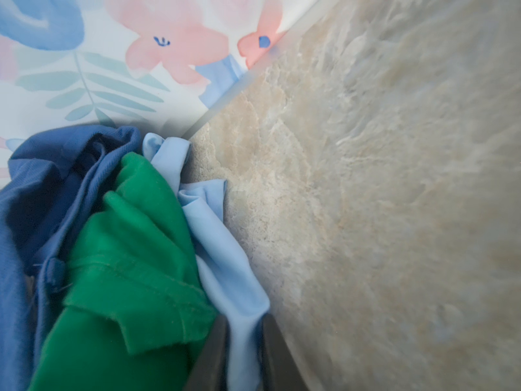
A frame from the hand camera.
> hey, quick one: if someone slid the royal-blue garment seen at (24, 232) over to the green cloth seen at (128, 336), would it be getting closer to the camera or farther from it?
closer
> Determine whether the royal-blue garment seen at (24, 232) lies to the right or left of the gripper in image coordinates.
left
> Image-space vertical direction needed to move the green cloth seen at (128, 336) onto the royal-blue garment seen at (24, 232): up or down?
up
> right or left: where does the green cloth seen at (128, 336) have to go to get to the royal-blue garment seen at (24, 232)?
left
